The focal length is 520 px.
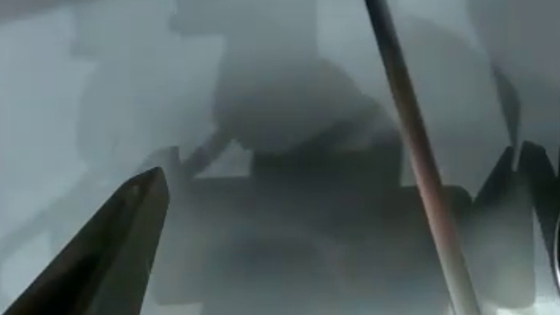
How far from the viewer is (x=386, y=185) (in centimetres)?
14.8

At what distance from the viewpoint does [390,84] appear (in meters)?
0.150

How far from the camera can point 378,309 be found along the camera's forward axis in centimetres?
14.2

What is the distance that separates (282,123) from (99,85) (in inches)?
2.02

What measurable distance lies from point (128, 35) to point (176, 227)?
0.182 feet

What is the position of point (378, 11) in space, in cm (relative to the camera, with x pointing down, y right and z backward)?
(-4.2, 2.9, -15.1)

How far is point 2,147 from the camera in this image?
0.485 ft

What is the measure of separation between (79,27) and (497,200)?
0.421 feet

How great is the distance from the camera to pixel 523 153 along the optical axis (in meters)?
0.145

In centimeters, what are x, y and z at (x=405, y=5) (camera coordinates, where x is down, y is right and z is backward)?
(-4.3, 3.6, -14.9)

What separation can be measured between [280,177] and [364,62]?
0.042 meters

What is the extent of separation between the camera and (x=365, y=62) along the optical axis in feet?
0.499

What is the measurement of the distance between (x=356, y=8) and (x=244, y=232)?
73 mm

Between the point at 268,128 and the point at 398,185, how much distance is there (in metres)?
0.041

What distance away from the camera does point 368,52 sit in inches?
6.00

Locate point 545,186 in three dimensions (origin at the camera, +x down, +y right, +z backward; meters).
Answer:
(0.008, 0.078, -0.144)

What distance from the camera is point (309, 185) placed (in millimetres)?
148

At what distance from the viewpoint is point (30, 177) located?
0.147 metres
